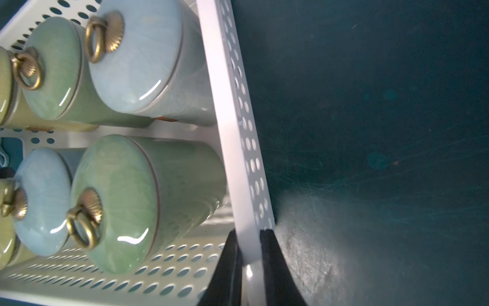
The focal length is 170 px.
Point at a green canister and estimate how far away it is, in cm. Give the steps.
Location: (148, 187)
Edge pixels: (104, 136), (174, 240)
Size in pixels = sqrt((174 - 104)^2 + (240 - 136)^2) = 125 px
Physical size ≈ 8.0 cm
Distance from the camera = focal length * physical size / size in pixels = 170 * 8.0 / 125 = 10.9 cm
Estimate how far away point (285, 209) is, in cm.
15.3
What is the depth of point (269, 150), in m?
0.158
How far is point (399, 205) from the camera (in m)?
0.125
